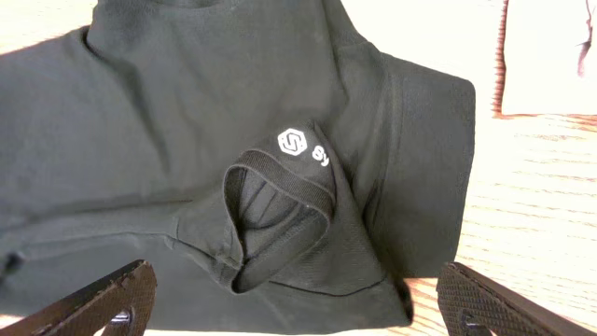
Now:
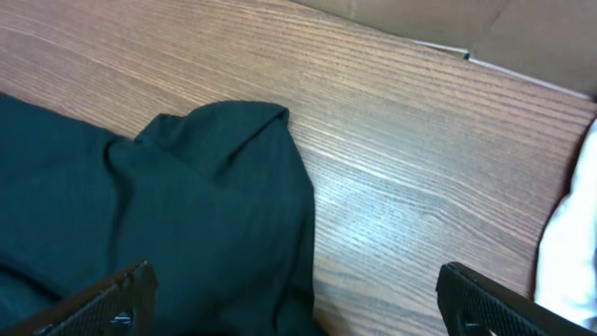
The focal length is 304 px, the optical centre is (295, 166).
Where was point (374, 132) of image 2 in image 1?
out of view
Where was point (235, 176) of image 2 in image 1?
[151, 26]
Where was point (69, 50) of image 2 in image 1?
out of view
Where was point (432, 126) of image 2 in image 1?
out of view
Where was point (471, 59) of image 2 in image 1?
out of view
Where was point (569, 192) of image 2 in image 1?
out of view
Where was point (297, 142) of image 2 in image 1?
out of view
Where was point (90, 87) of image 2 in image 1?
out of view
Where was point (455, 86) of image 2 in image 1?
out of view
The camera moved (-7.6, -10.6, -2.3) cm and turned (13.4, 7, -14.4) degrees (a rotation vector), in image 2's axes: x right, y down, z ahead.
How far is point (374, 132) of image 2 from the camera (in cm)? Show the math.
Match in image 1: out of view, so can't triangulate
Depth by eye ~ 31.4 cm
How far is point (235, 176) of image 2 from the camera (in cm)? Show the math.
Match in image 1: (151, 26)
Lens distortion: small
Corrected for the turn = (151, 26) rotated by (-13.4, -7, 14.4) degrees = (149, 65)
Disparity in y = 65 - 176 = -111 px
Pixels from centre = 65 - 166 = -101 px
Depth = (focal length * move down - pixels from centre * move ahead) / disparity = (304 * (-10.6) - (-101) * (-2.3)) / (-111) = (-3222.4 - 232.3) / (-111) = -3454.7 / (-111) = 31.1 cm
